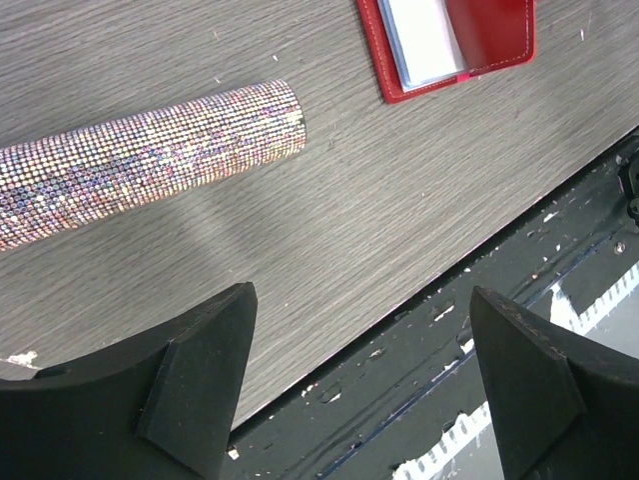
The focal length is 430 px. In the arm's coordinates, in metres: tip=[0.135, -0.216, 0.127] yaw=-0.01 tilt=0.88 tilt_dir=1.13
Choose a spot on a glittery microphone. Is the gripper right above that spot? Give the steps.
Glittery microphone: pixel (29, 190)
Spot straight below the gripper: (273, 256)
Error right in the image ≈ -0.105 m
Error up in the image ≈ 0.036 m
Image right, in the arm's axes = (cos(yaw), sin(yaw)) = (cos(-0.01), sin(-0.01)) = (1.000, -0.010)
Image up, in the arm's axes = (-sin(yaw), cos(yaw)) = (0.010, 1.000)
Move = error right × image right + error up × image up = -0.105 × (1.000, -0.010) + 0.036 × (0.010, 1.000) = (-0.105, 0.037) m
Target = tip + move = (0.135, -0.216) + (-0.105, 0.037) = (0.030, -0.179) m
Length of the move = √((-0.105)² + 0.037²) = 0.111 m
Lined up (within 0.02 m)? 0.111 ≥ 0.02, so no
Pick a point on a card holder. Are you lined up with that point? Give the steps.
Card holder: pixel (491, 22)
Spot straight below the gripper: (273, 256)
Error right in the image ≈ 0.144 m
Error up in the image ≈ 0.150 m
Image right, in the arm's axes = (cos(yaw), sin(yaw)) = (cos(-0.01), sin(-0.01)) = (1.000, -0.010)
Image up, in the arm's axes = (-sin(yaw), cos(yaw)) = (0.010, 1.000)
Move = error right × image right + error up × image up = 0.144 × (1.000, -0.010) + 0.150 × (0.010, 1.000) = (0.145, 0.149) m
Target = tip + move = (0.135, -0.216) + (0.145, 0.149) = (0.280, -0.067) m
Length of the move = √(0.145² + 0.149²) = 0.208 m
Lined up (within 0.02 m)? 0.208 ≥ 0.02, so no
